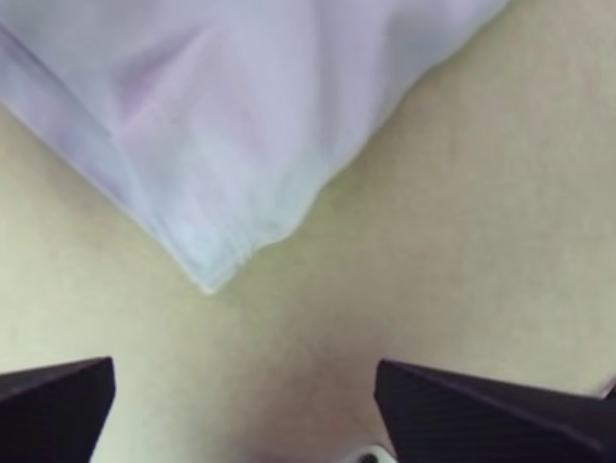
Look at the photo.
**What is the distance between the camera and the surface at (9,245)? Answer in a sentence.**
Along the camera's viewing axis, the surface at (9,245) is 13.3 cm out.

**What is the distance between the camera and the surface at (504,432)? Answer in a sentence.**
Along the camera's viewing axis, the surface at (504,432) is 6.5 cm out.

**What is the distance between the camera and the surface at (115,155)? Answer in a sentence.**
Along the camera's viewing axis, the surface at (115,155) is 13.7 cm out.

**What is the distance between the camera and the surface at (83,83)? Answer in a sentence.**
Along the camera's viewing axis, the surface at (83,83) is 13.1 cm out.

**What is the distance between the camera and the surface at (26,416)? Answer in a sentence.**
Along the camera's viewing axis, the surface at (26,416) is 6.5 cm out.

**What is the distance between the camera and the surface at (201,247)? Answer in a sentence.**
Along the camera's viewing axis, the surface at (201,247) is 14.5 cm out.

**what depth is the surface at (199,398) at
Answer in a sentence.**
Seen from the camera, the surface at (199,398) lies at a depth of 16.0 cm.

